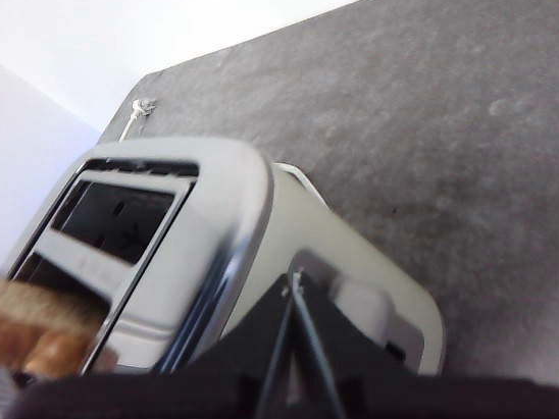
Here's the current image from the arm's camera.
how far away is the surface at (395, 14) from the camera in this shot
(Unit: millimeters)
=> roughly 504 millimeters
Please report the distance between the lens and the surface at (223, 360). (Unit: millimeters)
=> roughly 84 millimeters
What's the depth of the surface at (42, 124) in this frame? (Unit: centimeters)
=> roughly 118.2 centimeters
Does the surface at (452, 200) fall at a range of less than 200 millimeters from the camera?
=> no
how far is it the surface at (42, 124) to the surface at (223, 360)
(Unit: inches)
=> roughly 49.9 inches
